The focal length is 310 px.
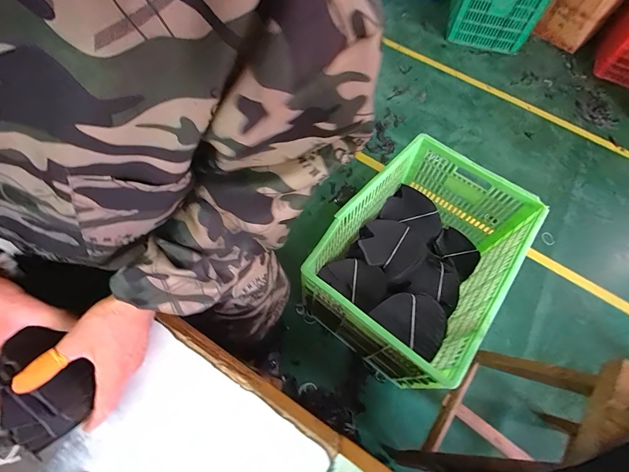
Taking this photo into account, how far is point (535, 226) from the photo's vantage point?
0.937 metres

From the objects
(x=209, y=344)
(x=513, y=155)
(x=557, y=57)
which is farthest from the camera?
(x=557, y=57)

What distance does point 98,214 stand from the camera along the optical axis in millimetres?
263

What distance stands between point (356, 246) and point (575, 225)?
1057 millimetres

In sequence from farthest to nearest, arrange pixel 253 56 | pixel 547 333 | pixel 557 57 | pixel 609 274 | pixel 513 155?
pixel 557 57, pixel 513 155, pixel 609 274, pixel 547 333, pixel 253 56

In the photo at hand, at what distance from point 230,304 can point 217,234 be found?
10.64 inches

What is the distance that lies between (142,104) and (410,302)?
38.23 inches

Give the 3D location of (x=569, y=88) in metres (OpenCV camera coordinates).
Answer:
(1.421, -0.823, 1.725)

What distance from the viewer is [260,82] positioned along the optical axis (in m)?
0.176

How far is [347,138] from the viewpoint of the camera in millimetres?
277

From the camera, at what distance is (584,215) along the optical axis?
1.400 meters

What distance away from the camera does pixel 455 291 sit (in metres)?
1.146

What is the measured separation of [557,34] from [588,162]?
2.933ft

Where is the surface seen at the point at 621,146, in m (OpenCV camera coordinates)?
(1.608, -0.469, 1.623)

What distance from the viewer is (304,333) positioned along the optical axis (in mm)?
1151

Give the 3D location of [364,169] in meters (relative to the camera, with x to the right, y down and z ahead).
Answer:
(0.235, -0.313, 1.467)

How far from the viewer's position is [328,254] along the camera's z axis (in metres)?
1.006

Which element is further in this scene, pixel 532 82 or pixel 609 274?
pixel 532 82

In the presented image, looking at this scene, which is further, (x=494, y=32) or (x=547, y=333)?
(x=494, y=32)

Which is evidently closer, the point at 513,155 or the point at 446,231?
the point at 446,231

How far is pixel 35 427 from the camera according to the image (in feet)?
0.928

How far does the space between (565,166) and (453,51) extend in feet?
3.154

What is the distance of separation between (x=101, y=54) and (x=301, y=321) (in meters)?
1.103
